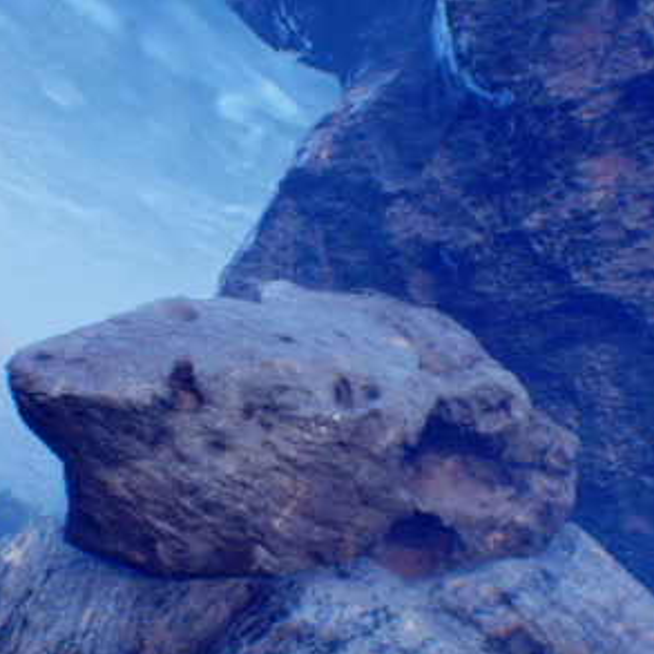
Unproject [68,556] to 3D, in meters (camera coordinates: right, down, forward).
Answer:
(-1.52, 1.35, 4.05)

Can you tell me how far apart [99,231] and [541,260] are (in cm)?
3532

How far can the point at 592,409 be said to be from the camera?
6234 mm

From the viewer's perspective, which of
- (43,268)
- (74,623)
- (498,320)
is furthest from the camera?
(43,268)

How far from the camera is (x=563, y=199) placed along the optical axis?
5.69 meters

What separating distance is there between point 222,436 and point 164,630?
1.10 m

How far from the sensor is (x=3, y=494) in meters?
10.7

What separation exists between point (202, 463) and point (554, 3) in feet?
12.9

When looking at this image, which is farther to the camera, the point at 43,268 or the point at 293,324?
the point at 43,268

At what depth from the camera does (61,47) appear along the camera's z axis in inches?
767

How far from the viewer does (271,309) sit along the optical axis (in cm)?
512

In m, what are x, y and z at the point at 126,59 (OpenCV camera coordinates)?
(-5.34, -7.04, 18.96)

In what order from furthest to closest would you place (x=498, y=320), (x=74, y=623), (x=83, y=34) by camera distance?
(x=83, y=34) → (x=498, y=320) → (x=74, y=623)

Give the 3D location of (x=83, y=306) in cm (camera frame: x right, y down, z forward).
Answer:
(-2427, -188, 7007)

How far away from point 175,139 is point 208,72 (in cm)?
513

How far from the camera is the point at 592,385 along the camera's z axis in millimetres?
6235

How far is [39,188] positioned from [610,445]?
1294 inches

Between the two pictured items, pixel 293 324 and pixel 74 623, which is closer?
pixel 74 623

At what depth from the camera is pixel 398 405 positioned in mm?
4527

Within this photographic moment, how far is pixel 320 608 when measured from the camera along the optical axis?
11.6 ft

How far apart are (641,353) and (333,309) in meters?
2.61

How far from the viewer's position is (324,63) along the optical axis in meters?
7.80

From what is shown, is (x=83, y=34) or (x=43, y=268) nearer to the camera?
(x=83, y=34)
